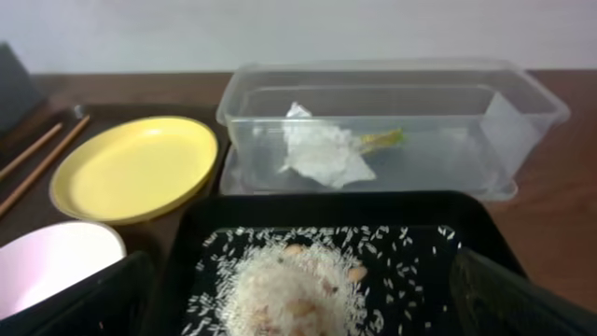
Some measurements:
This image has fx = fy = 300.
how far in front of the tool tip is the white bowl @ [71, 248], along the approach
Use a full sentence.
Ignoring sideways offset, the white bowl @ [71, 248] is ahead of the fingertips along the approach axis by 13.1 cm.

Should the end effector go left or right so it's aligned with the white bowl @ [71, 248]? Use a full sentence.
The white bowl @ [71, 248] is positioned to the gripper's left.

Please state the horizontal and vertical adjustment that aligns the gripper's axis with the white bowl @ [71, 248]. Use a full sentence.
The alignment correction needed for the white bowl @ [71, 248] in the tool frame is 19.3 cm left and 9.9 cm down.

